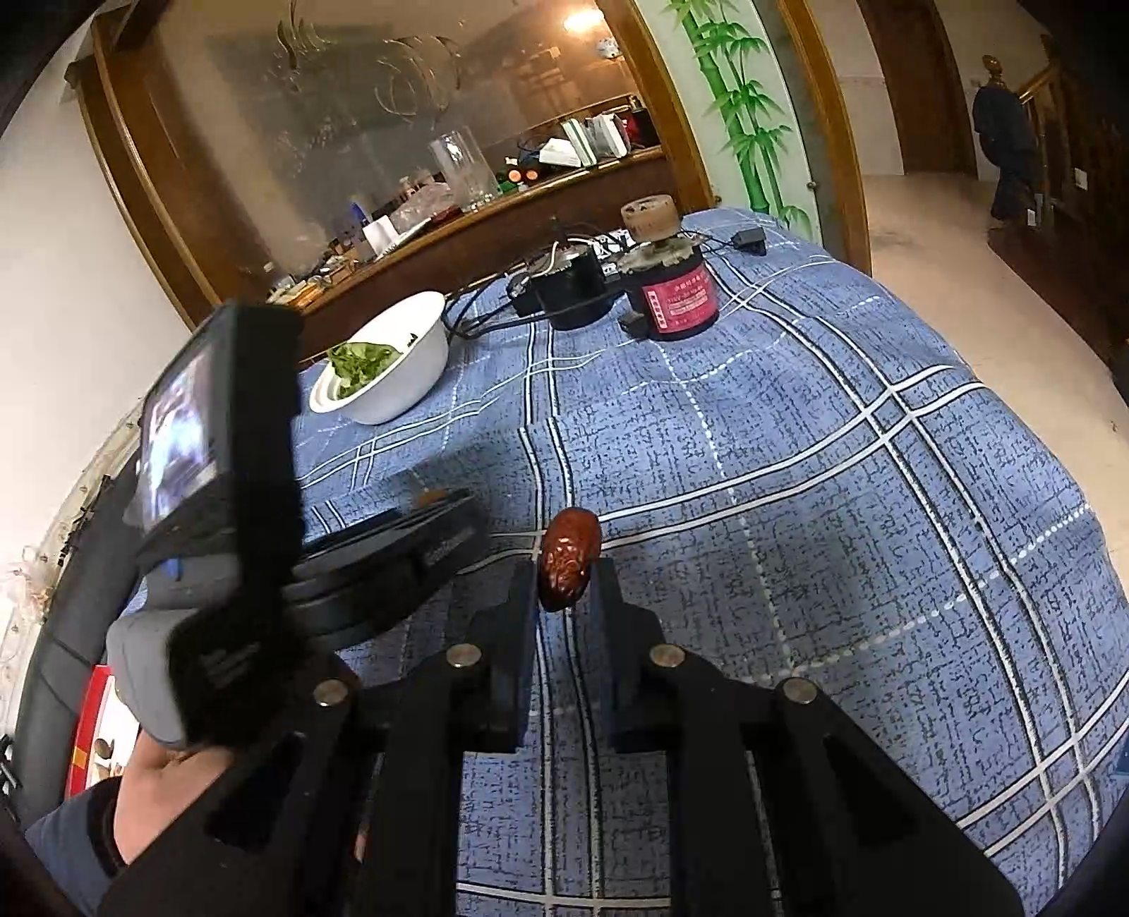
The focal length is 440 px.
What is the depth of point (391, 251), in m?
0.630
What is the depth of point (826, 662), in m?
0.100
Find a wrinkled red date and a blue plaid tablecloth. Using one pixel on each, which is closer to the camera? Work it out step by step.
Wrinkled red date: at (569, 558), depth ≈ 11.7 cm
Blue plaid tablecloth: at (812, 494), depth ≈ 14.2 cm
Depths: 11.7 < 14.2
Closer to the camera: wrinkled red date
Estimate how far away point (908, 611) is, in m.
0.095
